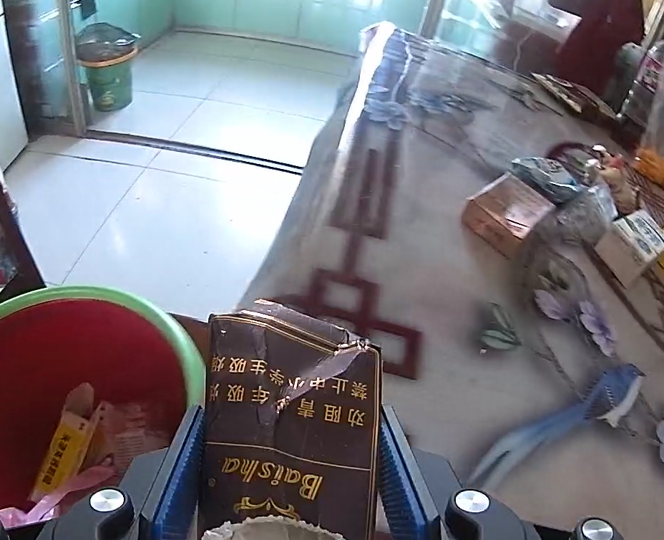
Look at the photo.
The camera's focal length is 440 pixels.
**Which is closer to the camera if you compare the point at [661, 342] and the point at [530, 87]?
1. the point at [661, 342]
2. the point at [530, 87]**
1

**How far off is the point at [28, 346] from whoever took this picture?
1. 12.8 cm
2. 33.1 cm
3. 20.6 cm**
2

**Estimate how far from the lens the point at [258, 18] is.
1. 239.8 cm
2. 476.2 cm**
1

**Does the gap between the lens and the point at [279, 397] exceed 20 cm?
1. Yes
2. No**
2

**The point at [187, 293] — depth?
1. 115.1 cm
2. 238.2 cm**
1

